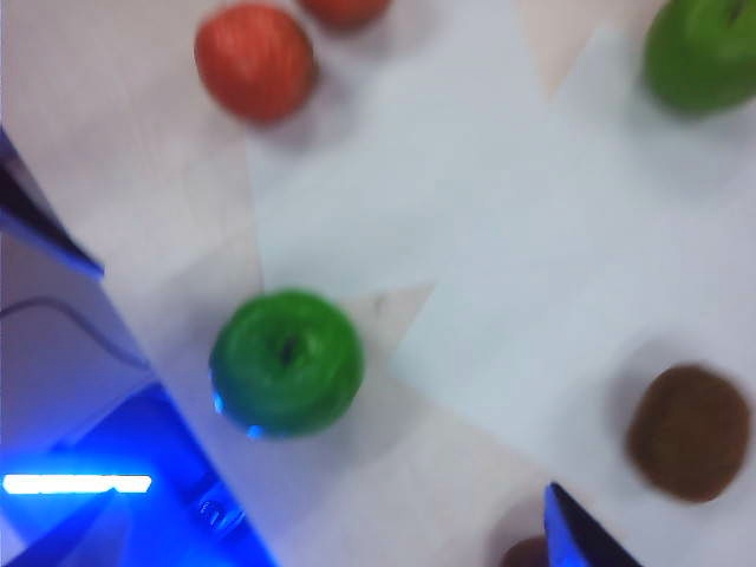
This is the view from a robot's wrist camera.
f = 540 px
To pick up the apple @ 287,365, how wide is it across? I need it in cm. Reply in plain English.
To grasp the apple @ 287,365, the gripper must open about 7.5 centimeters.
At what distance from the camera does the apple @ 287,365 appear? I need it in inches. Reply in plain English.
The apple @ 287,365 lies at roughly 10.3 inches from the camera.
